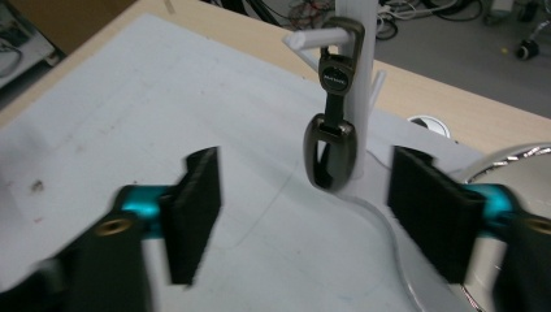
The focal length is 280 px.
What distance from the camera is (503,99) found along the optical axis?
3.159 ft

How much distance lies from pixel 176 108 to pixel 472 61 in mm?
1137

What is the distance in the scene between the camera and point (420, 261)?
0.24 metres

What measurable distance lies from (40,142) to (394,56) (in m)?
1.17

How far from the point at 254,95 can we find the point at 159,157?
0.15 m

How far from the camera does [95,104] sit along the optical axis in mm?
451

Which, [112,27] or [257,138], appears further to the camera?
[112,27]

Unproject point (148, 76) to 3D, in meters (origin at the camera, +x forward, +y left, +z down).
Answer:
(0.458, 0.206, -0.130)

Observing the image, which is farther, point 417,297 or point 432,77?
point 432,77

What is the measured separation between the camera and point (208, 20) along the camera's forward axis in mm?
520

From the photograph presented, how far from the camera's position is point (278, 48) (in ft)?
1.47

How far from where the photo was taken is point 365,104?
7.59 inches

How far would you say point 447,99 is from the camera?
1.158 ft

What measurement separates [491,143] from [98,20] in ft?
6.03

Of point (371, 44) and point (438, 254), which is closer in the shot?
point (438, 254)

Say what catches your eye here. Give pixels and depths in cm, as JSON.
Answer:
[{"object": "white peg", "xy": [306, 39], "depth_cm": 13.1}, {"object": "key clip", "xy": [332, 152], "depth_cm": 20.1}]

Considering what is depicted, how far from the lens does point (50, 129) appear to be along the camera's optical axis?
44.5 centimetres

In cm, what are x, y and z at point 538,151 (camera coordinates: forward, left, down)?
(17.9, -16.8, -0.3)
